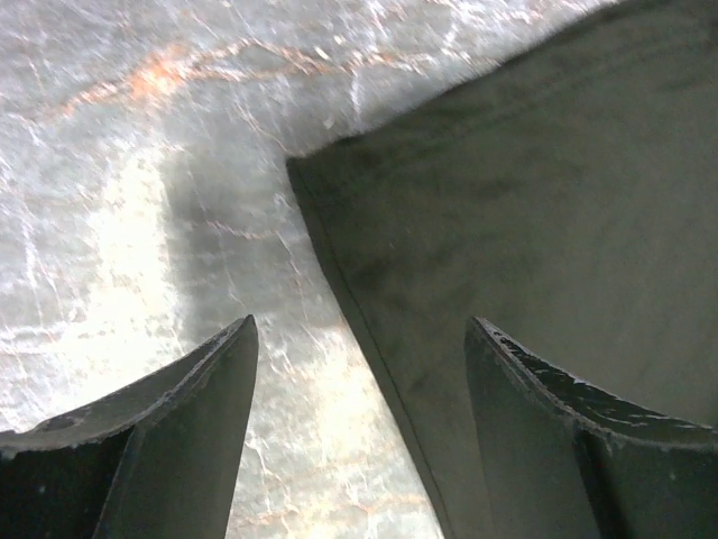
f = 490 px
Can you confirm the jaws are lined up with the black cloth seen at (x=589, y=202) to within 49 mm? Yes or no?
no
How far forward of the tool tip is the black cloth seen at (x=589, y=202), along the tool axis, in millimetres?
59 mm
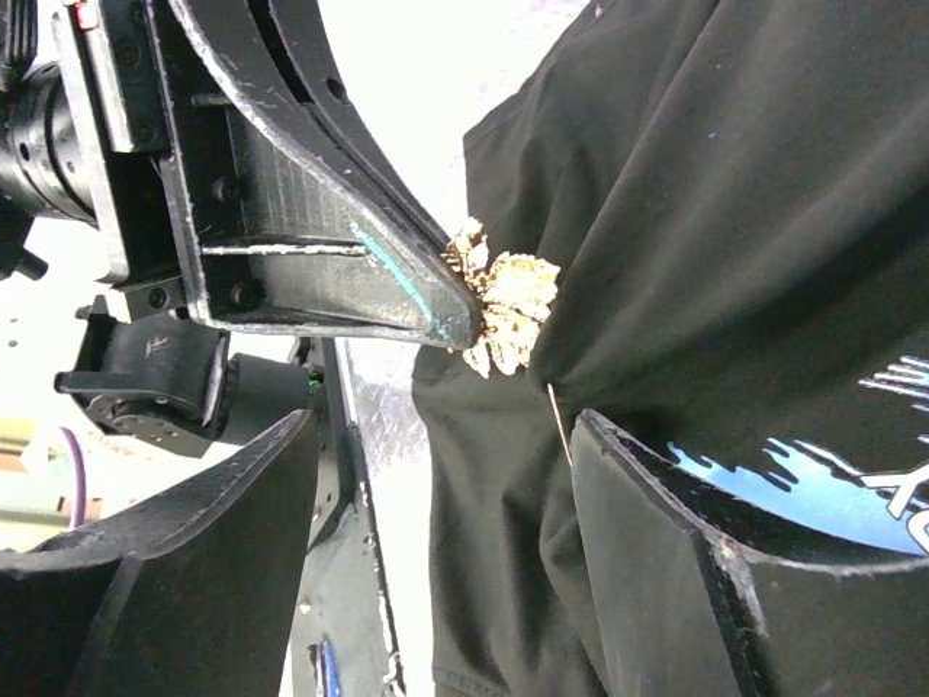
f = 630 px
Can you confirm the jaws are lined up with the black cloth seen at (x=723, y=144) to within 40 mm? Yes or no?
no
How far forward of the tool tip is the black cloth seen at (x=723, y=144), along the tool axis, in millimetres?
63 mm
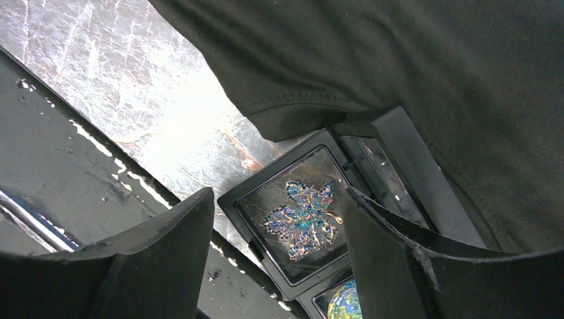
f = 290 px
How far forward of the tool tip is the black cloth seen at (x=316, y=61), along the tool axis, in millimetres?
39 mm
